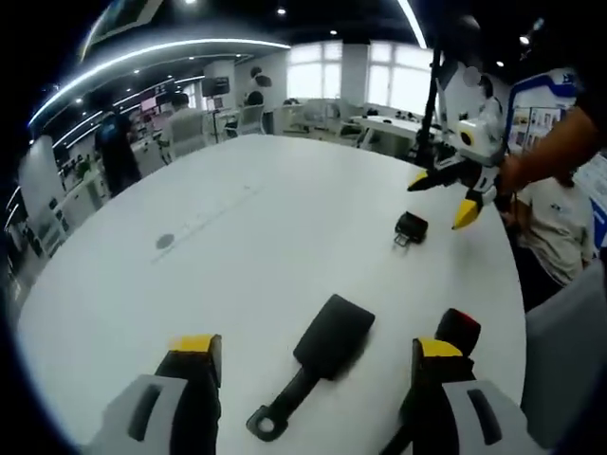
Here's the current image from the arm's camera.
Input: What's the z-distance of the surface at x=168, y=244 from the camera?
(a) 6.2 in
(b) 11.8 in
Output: b
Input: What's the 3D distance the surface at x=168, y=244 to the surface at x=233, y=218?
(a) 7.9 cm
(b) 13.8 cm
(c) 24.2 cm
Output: b
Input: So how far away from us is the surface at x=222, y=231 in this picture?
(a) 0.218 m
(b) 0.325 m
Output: b
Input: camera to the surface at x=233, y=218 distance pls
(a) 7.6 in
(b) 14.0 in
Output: b
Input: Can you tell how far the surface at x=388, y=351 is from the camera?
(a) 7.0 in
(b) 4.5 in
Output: a
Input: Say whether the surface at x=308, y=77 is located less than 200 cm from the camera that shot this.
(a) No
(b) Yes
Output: a
